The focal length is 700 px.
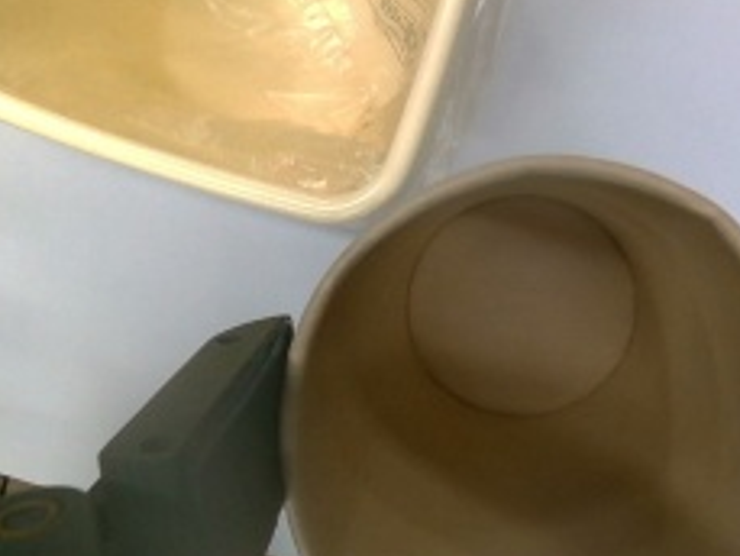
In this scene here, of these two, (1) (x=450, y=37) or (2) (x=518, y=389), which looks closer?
(2) (x=518, y=389)

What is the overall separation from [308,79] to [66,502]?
1.025 feet

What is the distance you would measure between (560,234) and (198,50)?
0.264m

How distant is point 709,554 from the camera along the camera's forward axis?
0.082 metres

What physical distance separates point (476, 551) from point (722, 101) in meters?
0.309

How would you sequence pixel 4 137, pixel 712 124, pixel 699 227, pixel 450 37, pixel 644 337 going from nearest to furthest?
pixel 699 227, pixel 644 337, pixel 450 37, pixel 712 124, pixel 4 137

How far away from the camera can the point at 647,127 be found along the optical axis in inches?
13.34

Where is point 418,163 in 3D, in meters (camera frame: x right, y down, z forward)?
(0.016, -0.035, 0.218)

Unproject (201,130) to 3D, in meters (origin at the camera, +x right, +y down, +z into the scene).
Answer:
(-0.058, -0.051, 0.261)

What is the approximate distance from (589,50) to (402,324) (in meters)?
0.240

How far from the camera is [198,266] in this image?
15.44 inches

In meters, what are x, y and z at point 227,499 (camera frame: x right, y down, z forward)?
(-0.014, 0.023, 0.074)

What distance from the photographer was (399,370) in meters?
0.145

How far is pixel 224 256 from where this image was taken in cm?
38.9

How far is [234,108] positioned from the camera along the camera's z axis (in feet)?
1.192

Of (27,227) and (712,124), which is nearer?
(712,124)

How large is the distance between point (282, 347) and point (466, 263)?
0.074 metres

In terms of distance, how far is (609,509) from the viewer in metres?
0.107

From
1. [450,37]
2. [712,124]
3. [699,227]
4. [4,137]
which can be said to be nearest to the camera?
[699,227]

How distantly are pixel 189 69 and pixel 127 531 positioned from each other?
1.068 ft

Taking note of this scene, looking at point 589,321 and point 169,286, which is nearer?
point 589,321

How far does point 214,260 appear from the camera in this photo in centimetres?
39.0

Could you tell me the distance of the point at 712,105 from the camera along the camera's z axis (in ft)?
1.087
